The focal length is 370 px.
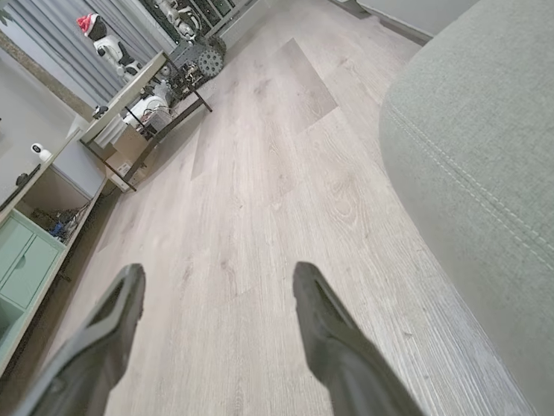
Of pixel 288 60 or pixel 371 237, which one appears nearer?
pixel 371 237

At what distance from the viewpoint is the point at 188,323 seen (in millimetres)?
1012

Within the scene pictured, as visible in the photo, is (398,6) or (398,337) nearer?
(398,337)

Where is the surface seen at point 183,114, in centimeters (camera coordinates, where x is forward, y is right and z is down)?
(250.4, -64.6, -63.9)

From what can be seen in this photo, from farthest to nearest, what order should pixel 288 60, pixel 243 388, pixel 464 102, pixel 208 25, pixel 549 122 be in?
pixel 208 25
pixel 288 60
pixel 243 388
pixel 464 102
pixel 549 122

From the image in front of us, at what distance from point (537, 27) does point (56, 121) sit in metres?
3.210

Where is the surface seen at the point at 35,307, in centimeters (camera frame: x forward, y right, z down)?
(153.0, -109.4, 45.5)

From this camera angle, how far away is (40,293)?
1.581 meters

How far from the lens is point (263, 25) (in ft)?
10.506

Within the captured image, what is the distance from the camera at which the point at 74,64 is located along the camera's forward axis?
11.036 feet

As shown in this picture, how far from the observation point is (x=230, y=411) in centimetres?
72.9

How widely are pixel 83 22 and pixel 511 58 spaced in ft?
12.142

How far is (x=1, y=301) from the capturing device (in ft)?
4.690

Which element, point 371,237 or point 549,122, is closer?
point 549,122

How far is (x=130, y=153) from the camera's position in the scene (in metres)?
2.404

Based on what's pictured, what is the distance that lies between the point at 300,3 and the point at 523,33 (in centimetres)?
285.0

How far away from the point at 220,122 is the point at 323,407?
178.8 cm

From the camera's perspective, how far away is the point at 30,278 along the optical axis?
1.579 m

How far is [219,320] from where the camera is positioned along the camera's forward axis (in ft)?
3.108

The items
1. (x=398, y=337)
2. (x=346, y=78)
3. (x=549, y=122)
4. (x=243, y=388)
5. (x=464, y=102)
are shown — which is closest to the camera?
(x=549, y=122)

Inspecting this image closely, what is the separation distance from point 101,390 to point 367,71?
4.713 ft

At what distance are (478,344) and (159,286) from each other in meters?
1.000

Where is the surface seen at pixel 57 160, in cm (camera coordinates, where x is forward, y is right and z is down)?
(209.8, -133.5, -29.3)
